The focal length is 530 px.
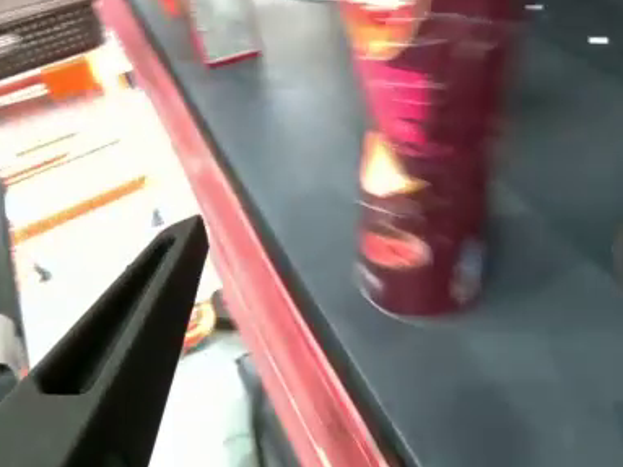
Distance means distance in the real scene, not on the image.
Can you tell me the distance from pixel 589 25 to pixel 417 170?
293 mm

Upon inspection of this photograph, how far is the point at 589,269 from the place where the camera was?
0.271 meters

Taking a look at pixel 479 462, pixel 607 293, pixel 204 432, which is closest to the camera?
pixel 479 462

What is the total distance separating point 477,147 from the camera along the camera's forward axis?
0.208 metres

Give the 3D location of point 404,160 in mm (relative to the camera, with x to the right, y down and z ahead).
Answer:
(38, -29, 213)

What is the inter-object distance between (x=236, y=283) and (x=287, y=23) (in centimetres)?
29.6

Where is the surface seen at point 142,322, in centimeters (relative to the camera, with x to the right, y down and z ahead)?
(-2.8, 1.5, 9.2)

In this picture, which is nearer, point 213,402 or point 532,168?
point 532,168

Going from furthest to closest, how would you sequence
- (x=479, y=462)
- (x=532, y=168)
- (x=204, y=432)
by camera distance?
(x=204, y=432) > (x=532, y=168) > (x=479, y=462)

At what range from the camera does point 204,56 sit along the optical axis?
1.467 feet

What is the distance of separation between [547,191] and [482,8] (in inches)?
7.04

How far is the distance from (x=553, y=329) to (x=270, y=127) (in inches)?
9.32

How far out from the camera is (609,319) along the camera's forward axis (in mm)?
248

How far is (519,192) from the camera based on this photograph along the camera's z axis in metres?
0.319

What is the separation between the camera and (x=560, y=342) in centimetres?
24.4

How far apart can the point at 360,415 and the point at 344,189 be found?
150 millimetres

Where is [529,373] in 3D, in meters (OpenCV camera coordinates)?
(0.101, 0.065, 0.235)

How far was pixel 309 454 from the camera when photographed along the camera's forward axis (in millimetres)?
245

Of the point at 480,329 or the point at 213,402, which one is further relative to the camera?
the point at 213,402

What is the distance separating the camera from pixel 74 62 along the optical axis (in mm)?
759

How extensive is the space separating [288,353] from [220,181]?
0.436 ft

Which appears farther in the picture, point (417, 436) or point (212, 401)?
point (212, 401)

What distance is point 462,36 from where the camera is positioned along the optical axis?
17.5 cm
